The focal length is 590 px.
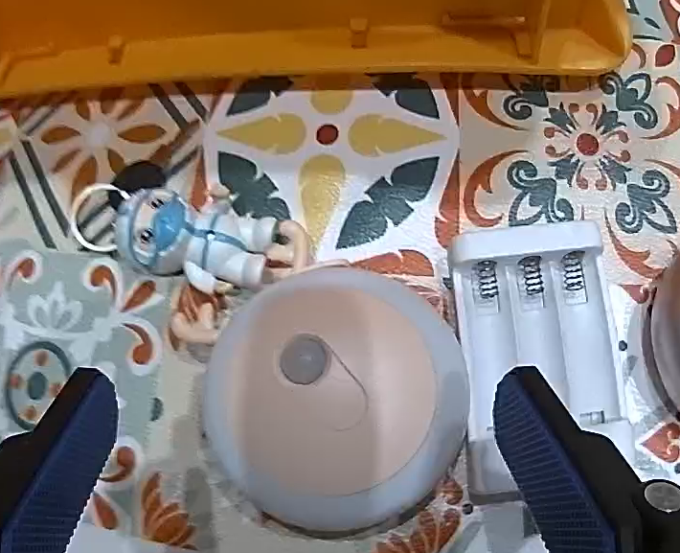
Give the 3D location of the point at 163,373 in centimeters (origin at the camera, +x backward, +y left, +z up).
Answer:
(-18.4, 5.7, -3.2)

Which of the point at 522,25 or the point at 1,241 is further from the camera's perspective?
the point at 1,241

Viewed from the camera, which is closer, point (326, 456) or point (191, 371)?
point (326, 456)

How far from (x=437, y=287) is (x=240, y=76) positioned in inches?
3.99

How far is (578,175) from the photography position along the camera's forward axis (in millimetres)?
189

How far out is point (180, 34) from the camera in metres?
0.204

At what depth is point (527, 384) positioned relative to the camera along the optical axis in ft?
0.352

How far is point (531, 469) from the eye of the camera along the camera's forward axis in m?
0.100

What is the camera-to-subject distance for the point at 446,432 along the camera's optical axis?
0.146 meters

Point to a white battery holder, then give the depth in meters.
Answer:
(533, 329), 0.168 meters

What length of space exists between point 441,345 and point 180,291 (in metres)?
0.090

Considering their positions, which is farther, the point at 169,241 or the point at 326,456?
the point at 169,241

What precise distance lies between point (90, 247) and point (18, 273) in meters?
0.033

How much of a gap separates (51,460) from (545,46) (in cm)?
19.0

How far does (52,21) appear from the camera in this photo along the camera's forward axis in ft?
0.636

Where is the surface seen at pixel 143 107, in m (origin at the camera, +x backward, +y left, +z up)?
(-0.218, 0.078, 0.066)

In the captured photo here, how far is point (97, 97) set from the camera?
0.734 ft

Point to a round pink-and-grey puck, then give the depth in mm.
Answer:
[330, 403], 142 mm

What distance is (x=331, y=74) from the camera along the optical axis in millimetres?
213
